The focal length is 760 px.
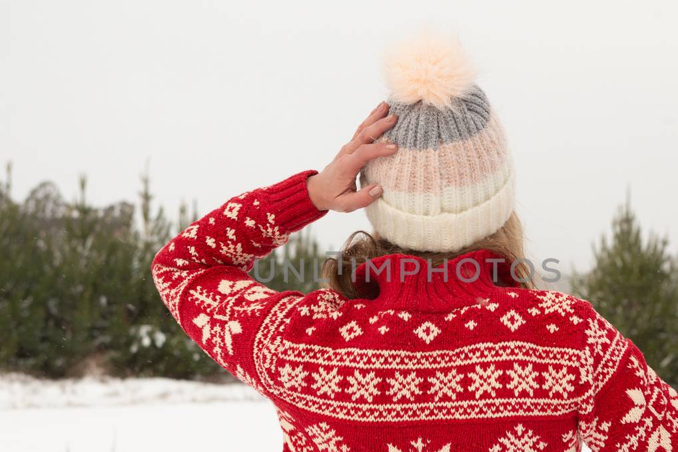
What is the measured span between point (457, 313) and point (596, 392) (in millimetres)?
230

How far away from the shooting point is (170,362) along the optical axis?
14355mm

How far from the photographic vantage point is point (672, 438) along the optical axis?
41.2 inches

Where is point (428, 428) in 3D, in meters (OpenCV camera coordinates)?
(0.13, 0.30, 1.12)

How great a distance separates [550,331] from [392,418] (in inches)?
10.6

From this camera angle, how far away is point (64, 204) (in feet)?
52.2

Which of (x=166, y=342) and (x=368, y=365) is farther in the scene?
(x=166, y=342)

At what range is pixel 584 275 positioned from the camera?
13.8m

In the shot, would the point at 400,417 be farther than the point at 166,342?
No

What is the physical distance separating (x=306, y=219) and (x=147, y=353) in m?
13.5

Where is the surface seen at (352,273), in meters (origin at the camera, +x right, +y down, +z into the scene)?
(0.02, 0.08, 1.35)

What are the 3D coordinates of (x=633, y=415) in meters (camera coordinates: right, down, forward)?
(0.42, 0.27, 1.05)

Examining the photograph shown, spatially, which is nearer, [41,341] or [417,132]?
[417,132]

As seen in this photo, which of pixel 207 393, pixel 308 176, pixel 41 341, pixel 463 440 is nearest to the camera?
pixel 463 440

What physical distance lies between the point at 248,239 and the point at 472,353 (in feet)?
1.71

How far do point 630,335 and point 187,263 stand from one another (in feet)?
39.2

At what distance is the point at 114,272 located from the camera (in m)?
14.8

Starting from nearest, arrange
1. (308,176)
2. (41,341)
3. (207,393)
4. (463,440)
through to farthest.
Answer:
1. (463,440)
2. (308,176)
3. (207,393)
4. (41,341)

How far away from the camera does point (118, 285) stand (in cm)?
1461

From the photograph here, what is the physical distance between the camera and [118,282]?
14.7 m

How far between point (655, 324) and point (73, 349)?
10.2 m

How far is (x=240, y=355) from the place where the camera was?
4.17 feet

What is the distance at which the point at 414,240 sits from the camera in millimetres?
1272
